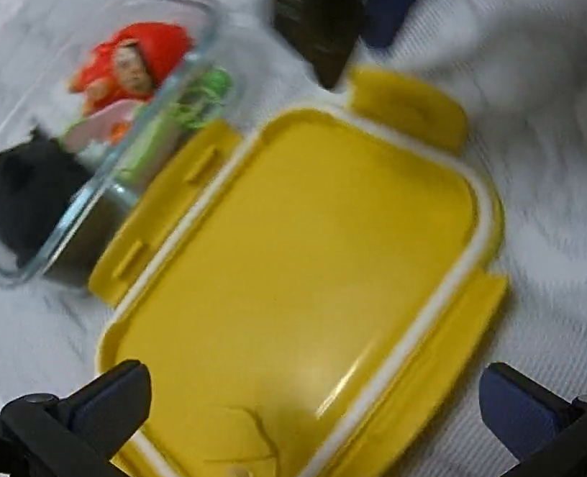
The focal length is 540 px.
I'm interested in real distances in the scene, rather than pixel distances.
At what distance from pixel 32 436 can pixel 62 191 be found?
0.663ft

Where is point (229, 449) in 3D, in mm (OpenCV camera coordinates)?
(-26, 86, 208)

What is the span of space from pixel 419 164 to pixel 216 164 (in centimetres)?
10.5

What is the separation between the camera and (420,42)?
262 millimetres

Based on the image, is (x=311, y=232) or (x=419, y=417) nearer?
(x=419, y=417)

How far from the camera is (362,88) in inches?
9.78

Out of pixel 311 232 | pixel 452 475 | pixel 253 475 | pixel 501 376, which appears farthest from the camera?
pixel 311 232

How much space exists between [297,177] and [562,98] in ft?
0.424

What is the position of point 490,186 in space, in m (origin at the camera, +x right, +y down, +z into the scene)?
(0.081, -0.021, 0.211)

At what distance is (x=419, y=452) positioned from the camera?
185 mm

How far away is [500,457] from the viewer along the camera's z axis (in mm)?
171

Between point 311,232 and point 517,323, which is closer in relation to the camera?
point 517,323

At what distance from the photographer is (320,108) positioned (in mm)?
259

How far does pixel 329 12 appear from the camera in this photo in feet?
0.465

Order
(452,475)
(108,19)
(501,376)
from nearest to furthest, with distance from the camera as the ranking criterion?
1. (501,376)
2. (452,475)
3. (108,19)

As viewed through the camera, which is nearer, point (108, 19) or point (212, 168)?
point (212, 168)

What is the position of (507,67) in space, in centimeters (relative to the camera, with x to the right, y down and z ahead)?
(10.1, -8.2, 23.4)

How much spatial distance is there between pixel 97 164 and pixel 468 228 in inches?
7.32

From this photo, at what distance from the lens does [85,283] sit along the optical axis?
10.97 inches

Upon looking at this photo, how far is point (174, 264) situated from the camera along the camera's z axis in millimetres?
265

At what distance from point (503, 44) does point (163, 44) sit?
0.598 feet

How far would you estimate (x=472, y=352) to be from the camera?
0.184 metres

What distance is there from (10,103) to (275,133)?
31.2cm
